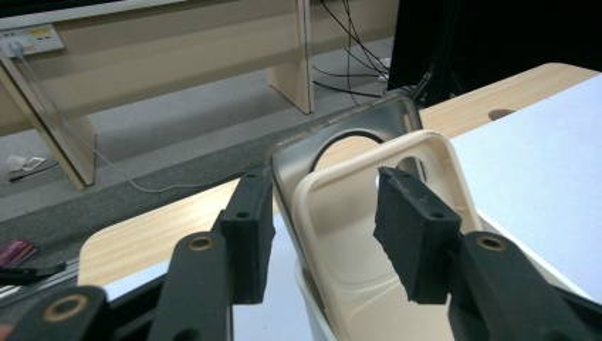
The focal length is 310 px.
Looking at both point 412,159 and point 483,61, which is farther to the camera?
point 483,61

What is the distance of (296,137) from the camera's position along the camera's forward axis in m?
0.123

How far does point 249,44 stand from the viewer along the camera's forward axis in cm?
147.5

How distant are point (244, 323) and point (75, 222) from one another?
1389 millimetres

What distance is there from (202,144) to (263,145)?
13.57 inches

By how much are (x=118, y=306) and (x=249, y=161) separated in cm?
147.3

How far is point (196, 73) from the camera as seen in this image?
1437 millimetres

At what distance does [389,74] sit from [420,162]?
151.3 cm

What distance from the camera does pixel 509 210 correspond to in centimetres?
27.4

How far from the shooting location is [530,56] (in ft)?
3.567

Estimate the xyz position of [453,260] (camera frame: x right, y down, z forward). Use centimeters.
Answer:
(3.6, 2.1, 7.1)

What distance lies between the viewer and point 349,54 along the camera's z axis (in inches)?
92.10

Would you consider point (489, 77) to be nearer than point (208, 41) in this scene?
Yes

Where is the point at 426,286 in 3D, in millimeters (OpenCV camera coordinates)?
(31, 29, 76)

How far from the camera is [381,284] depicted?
0.443 feet

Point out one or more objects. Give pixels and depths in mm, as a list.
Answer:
- metal board [341, 124]: 131 mm

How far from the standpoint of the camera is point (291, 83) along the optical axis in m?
1.861

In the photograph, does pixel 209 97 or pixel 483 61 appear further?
pixel 209 97
